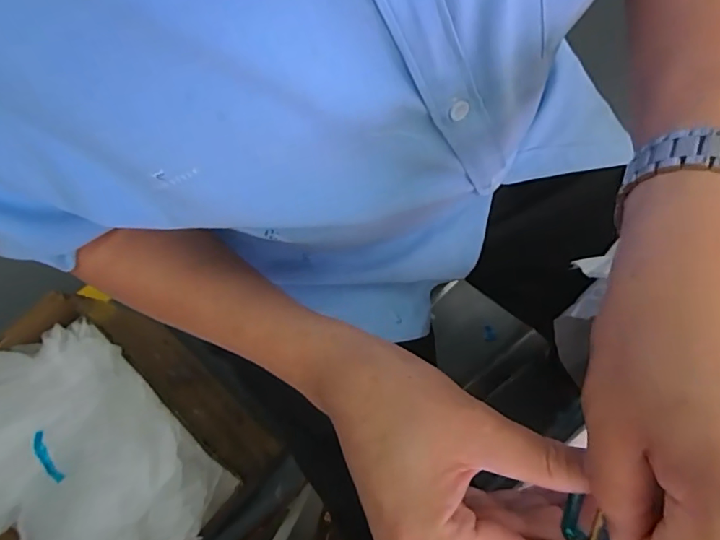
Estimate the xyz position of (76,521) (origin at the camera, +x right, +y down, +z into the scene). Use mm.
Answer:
(-380, 339, 622)

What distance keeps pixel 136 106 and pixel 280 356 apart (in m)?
0.143

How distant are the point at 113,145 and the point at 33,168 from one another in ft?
0.139

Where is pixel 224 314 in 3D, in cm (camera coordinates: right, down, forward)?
(-8.1, 2.7, 28.2)

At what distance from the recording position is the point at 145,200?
0.779ft

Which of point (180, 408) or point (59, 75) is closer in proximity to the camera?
point (59, 75)

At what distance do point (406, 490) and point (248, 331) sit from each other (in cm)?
12.6

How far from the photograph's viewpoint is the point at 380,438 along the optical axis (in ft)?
0.700

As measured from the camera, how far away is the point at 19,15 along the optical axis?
0.538 ft

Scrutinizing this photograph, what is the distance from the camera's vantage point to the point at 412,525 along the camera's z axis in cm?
19.6

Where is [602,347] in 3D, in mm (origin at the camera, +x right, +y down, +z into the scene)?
(93, 30, 182)

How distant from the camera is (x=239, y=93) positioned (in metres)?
0.206

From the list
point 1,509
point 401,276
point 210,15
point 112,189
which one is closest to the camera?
point 210,15

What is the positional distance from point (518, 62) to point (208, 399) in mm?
774

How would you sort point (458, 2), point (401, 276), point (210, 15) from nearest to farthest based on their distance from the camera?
point (210, 15), point (458, 2), point (401, 276)

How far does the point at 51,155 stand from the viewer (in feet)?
0.690

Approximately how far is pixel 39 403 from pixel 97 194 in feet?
1.868

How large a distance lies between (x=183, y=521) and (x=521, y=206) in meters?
0.615

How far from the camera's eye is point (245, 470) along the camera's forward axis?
2.471 ft

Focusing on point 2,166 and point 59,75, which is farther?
point 2,166

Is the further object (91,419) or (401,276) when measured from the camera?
(91,419)

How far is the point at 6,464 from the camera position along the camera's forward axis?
59.8 centimetres

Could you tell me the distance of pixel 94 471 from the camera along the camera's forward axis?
64.9 centimetres
